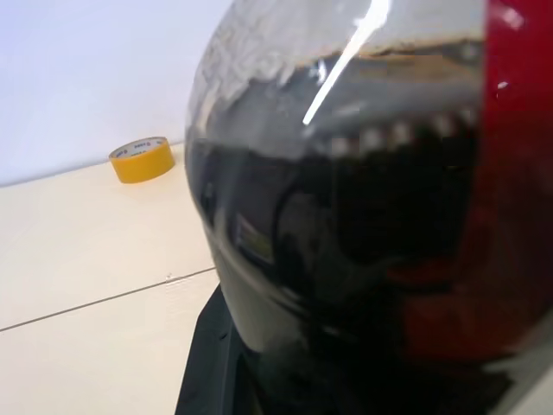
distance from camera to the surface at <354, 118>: 0.146 m.
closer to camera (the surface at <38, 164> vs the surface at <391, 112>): The surface at <391, 112>.
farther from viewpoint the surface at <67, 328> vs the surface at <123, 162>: The surface at <123, 162>.
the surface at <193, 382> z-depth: 0.063 m.
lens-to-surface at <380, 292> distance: 0.082 m.
